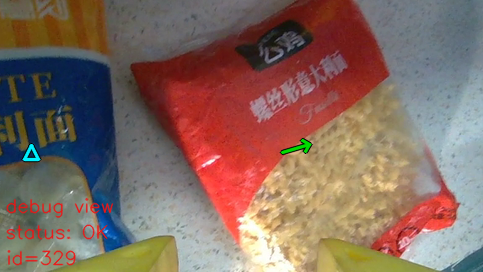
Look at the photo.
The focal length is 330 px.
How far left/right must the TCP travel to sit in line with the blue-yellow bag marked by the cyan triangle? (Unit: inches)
3.5 inches to the left
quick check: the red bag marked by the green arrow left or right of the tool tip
Right
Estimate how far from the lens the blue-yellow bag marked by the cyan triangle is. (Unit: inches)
Roughly 5.3 inches
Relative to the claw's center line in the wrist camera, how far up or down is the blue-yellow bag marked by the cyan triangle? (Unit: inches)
0.2 inches up
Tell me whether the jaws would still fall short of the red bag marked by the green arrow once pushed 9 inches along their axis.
Nope
